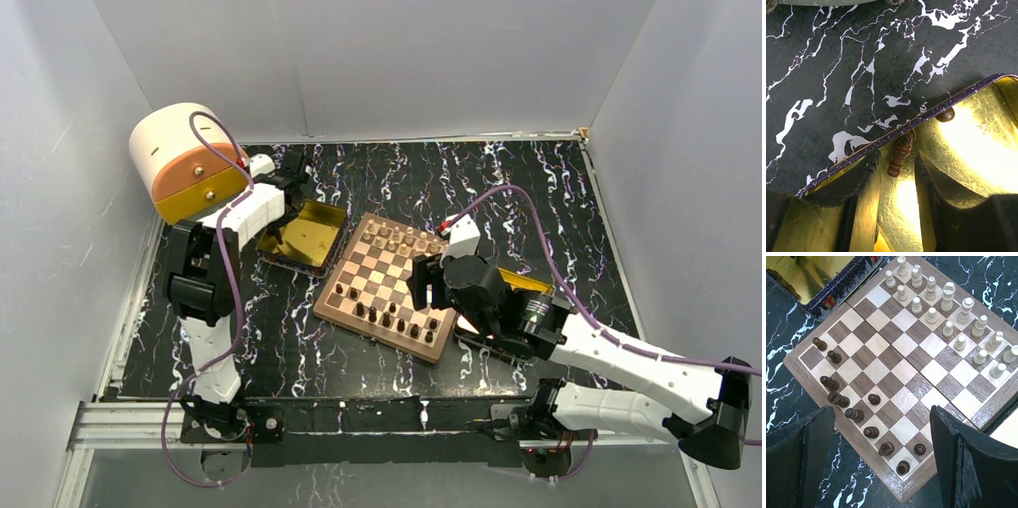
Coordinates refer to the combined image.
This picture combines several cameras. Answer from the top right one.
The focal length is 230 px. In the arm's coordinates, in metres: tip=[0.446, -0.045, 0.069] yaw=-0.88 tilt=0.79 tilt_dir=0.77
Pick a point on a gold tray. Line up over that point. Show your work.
Gold tray: at (997, 152)
Where the gripper would land: (901, 145)
Gap right in the picture: about 0.079 m
Gap up in the picture: about -0.005 m
Picture right, in the arm's axes = (cos(yaw), sin(yaw)) = (cos(-0.88), sin(-0.88)) = (0.637, -0.771)
Picture up, in the arm's axes = (-sin(yaw), cos(yaw)) = (0.771, 0.637)
Move = gap right * picture right + gap up * picture up = 0.079 * (0.637, -0.771) + (-0.005) * (0.771, 0.637) = (0.046, -0.064) m
Goal = tip + move = (0.446, -0.045) + (0.046, -0.064) = (0.492, -0.109) m
Length of the move = sqrt(0.046^2 + (-0.064)^2) = 0.079 m
Lined up before the move (within 0.02 m)? 0.079 >= 0.02, so no
